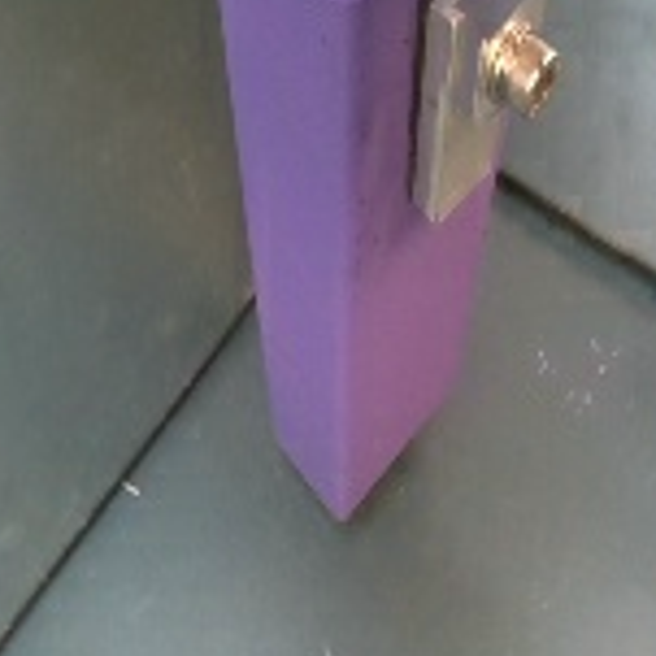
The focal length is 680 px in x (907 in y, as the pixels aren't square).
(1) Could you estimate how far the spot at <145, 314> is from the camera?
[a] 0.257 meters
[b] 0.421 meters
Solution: a
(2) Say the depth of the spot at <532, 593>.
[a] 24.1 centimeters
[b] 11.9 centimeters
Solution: a
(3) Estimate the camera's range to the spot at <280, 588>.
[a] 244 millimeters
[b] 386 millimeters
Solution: a
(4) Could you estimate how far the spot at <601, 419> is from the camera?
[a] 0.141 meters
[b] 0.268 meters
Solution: b
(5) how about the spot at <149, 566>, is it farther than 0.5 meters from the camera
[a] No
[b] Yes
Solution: a
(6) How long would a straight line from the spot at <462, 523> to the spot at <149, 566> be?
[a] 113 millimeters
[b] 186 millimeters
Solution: a
